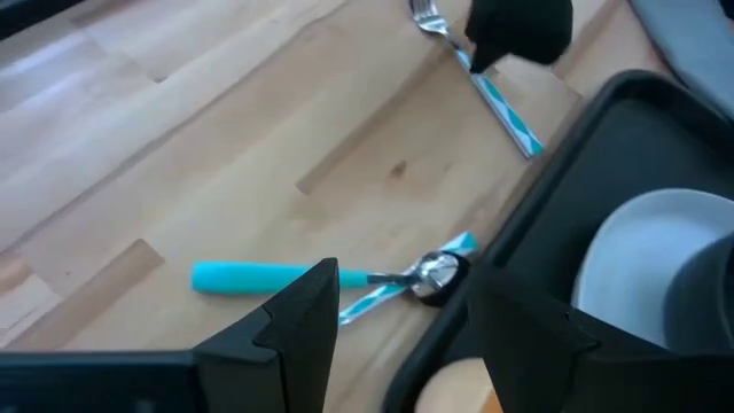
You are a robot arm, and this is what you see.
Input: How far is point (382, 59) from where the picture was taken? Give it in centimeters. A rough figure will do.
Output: 33cm.
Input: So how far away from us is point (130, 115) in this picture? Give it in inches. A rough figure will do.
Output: 11in.
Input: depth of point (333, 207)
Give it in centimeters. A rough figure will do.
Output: 27cm.
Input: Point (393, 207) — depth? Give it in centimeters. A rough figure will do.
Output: 28cm.
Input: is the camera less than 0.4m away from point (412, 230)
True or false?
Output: True.
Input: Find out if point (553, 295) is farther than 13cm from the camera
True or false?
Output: True.
